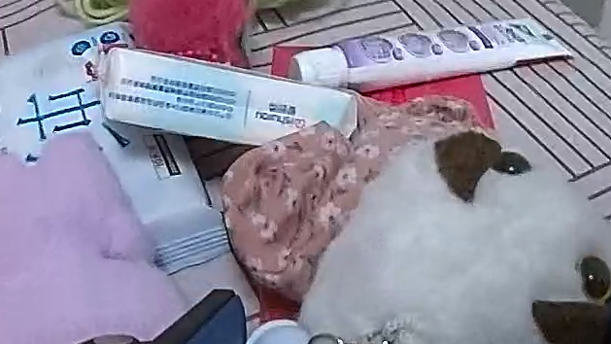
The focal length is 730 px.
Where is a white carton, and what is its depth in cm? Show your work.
Pixel: (224, 107)
Edge pixels: (219, 141), (232, 67)
Apparent size = sqrt((232 - 219)**2 + (141 - 67)**2) = 75 px
Physical size ~ 2.3 cm
Depth = focal length * physical size / apparent size = 730 * 2.3 / 75 = 22.4 cm
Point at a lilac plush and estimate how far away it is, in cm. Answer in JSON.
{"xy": [50, 248], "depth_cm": 16.8}
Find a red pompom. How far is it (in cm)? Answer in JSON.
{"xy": [190, 5], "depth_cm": 23.8}
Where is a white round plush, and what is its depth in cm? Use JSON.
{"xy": [458, 306], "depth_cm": 12.9}
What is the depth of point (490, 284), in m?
0.131
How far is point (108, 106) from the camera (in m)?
0.197
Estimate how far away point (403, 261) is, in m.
0.134
